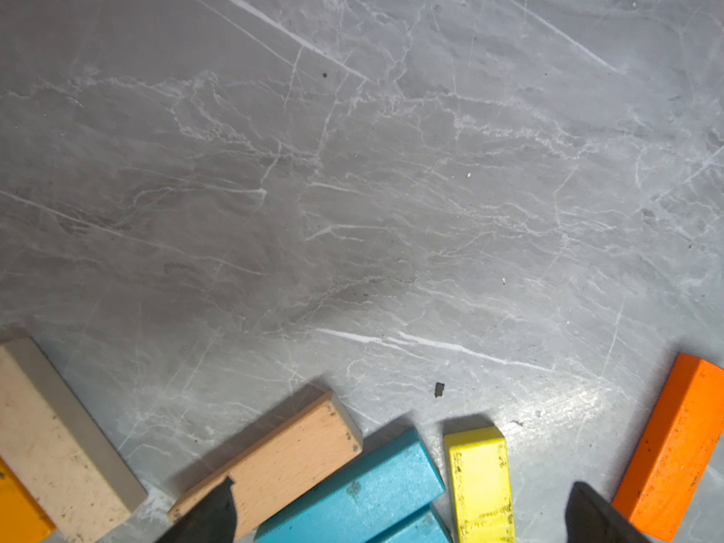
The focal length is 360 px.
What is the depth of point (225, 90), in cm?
16.6
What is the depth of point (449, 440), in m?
0.182
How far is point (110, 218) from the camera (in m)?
0.166
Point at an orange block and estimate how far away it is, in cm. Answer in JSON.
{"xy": [701, 392], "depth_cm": 18.5}
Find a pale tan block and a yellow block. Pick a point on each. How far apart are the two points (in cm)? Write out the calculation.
Pale tan block: at (22, 406), depth ≈ 15.5 cm
Yellow block: at (478, 453), depth ≈ 17.6 cm
Offset in the image plane ≈ 20.1 cm
Depth offset = 17.6 − 15.5 = 2.1 cm
Distance = √(offset in the image plane² + depth offset²) = √(20.1² + 2.1²) = 20.2 cm
